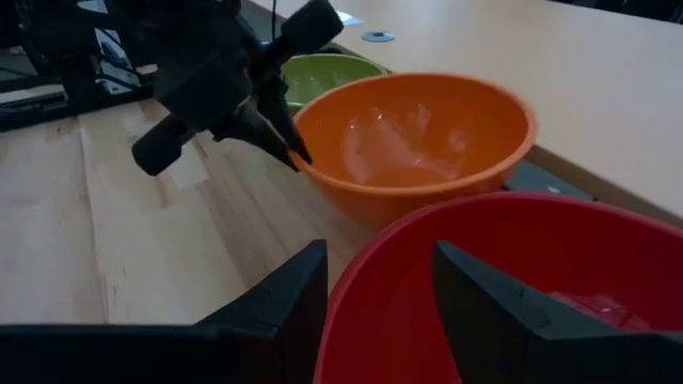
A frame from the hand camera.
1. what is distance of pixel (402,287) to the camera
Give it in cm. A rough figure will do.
24 cm
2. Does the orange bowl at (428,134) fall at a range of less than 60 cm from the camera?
Yep
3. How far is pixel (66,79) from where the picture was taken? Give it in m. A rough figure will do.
0.54 m
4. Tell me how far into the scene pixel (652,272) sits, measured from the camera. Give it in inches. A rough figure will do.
9 in
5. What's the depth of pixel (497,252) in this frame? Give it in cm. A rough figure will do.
25 cm
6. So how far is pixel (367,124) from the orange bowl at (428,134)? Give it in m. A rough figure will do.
0.07 m
